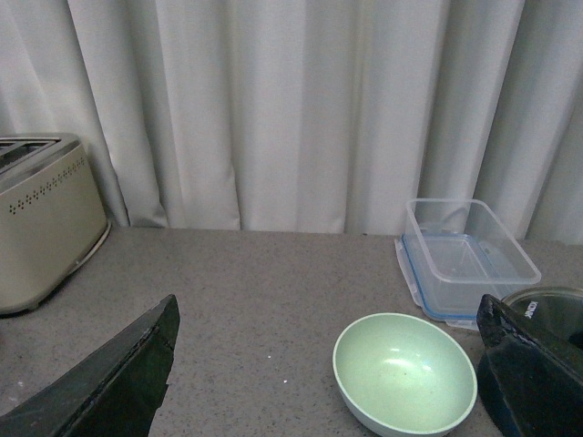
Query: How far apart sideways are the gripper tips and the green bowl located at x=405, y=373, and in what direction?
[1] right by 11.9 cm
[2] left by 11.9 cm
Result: 1
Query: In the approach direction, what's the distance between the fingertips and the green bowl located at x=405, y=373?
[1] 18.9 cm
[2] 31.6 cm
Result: 1
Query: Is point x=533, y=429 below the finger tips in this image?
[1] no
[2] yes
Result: 2
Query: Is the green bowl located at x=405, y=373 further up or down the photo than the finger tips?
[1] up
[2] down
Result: 2
